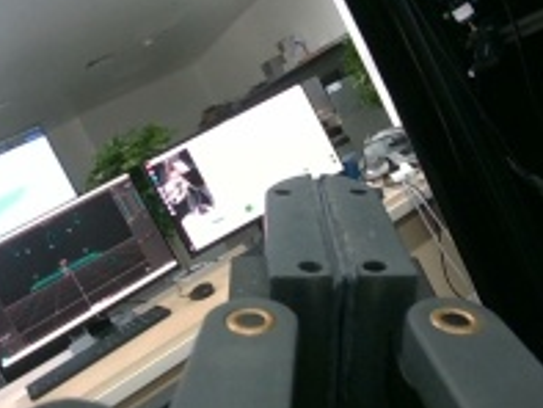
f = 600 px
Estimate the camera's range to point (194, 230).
2.03 meters
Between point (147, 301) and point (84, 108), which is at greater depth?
point (84, 108)
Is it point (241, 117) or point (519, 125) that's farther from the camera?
point (241, 117)
